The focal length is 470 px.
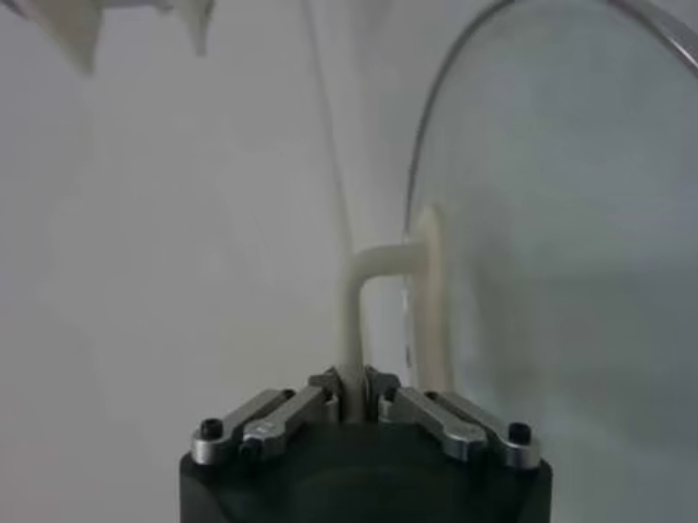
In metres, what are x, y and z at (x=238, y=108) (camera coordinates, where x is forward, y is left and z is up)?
(0.562, 0.135, 0.185)

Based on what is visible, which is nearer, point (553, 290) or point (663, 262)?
point (663, 262)

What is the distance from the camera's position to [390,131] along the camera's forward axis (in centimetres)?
36.0

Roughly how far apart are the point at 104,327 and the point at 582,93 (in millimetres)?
511

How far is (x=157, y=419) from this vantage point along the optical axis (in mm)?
511

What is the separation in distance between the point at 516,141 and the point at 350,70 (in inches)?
10.62

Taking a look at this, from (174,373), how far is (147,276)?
0.372ft

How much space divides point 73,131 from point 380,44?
0.380 metres

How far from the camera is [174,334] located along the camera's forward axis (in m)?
0.523

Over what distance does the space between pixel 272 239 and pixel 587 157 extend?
0.425 metres

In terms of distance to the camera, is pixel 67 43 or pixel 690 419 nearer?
pixel 690 419

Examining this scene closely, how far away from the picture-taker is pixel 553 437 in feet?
0.719

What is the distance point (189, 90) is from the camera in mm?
552

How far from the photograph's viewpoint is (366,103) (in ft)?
1.341

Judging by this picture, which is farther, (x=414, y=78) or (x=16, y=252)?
(x=16, y=252)

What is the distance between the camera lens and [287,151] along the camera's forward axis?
0.569 m

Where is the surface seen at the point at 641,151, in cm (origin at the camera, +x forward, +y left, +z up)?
(14.6, -9.0, 3.4)

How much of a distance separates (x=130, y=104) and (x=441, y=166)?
419 mm

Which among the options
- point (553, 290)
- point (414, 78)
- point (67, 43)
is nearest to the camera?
point (553, 290)

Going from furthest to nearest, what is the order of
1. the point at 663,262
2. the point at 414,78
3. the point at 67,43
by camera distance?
the point at 414,78 > the point at 67,43 > the point at 663,262

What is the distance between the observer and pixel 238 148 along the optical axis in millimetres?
557

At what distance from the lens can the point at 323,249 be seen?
22.26 inches

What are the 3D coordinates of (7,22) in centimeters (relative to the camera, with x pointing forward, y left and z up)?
(51.7, 38.9, 27.3)
